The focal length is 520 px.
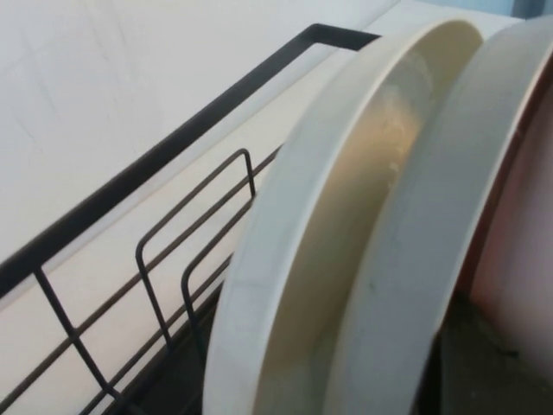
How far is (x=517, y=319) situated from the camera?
0.330ft

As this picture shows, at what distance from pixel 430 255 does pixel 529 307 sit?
0.024 m

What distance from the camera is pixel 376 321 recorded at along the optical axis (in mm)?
99

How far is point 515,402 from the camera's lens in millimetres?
74

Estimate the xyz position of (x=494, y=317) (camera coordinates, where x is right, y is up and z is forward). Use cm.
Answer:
(4.3, -2.1, 10.4)

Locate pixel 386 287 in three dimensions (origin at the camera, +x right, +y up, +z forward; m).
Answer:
(0.020, -0.014, 0.099)

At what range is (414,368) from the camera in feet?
0.308

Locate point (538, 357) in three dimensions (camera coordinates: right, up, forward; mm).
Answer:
(46, -26, 94)

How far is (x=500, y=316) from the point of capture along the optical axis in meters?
0.104

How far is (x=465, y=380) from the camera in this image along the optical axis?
0.080m

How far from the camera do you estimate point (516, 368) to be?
0.275 ft

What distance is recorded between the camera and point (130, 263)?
400mm

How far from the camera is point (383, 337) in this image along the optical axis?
98 millimetres
